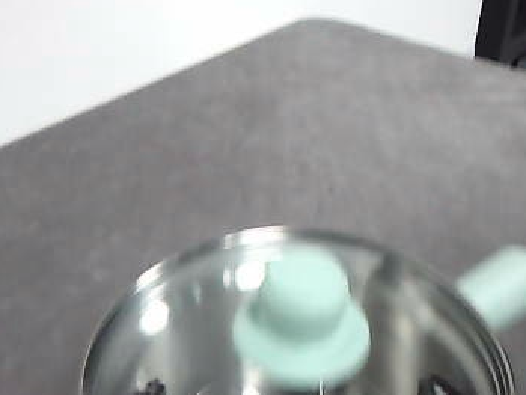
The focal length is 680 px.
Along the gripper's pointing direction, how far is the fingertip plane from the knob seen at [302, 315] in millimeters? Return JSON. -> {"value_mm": 97}
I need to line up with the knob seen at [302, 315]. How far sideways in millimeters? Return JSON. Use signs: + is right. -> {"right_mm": 3}
